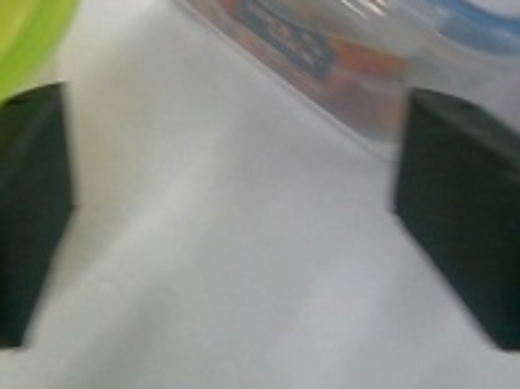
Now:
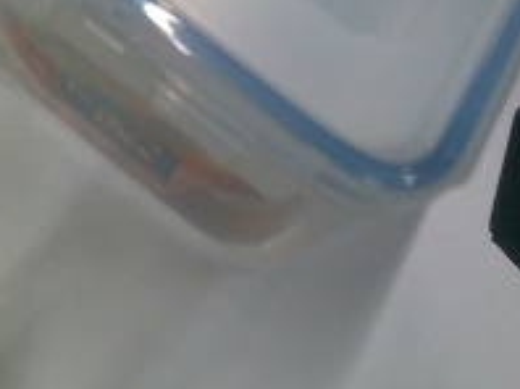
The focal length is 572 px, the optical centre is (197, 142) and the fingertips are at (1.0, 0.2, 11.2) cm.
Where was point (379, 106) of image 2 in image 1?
out of view
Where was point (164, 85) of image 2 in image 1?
out of view
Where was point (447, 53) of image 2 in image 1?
out of view
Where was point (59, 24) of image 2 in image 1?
out of view
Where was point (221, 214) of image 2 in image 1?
[370, 108]
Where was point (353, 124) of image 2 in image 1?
out of view
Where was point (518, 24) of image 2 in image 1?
out of view
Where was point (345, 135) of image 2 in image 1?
out of view
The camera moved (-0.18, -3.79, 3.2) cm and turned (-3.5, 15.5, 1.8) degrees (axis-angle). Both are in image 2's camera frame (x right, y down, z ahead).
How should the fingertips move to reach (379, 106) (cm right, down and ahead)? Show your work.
Same point in image 1: out of view, so can't triangulate
Depth ≈ 10.0 cm
Right of the camera = (x - centre x) × depth / focal length = (379 - 197) × 10.0 / 572 = 3.2 cm
Down from the camera = (y - centre y) × depth / focal length = (106 - 142) × 10.0 / 572 = -0.6 cm
Offset = (right, down, depth) - fingertips = (3.2, -0.6, 10.0) - (1.0, 0.2, 11.2) = (2.2, -0.8, -1.2) cm
Between the fingers? maybe
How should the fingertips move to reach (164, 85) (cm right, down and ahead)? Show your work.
Same point in image 1: out of view, so can't triangulate
Depth ≈ 10.7 cm
Right of the camera = (x - centre x) × depth / focal length = (164 - 197) × 10.7 / 572 = -0.6 cm
Down from the camera = (y - centre y) × depth / focal length = (85 - 142) × 10.7 / 572 = -1.1 cm
Offset = (right, down, depth) - fingertips = (-0.6, -1.1, 10.7) - (1.0, 0.2, 11.2) = (-1.6, -1.3, -0.5) cm
Between the fingers? maybe
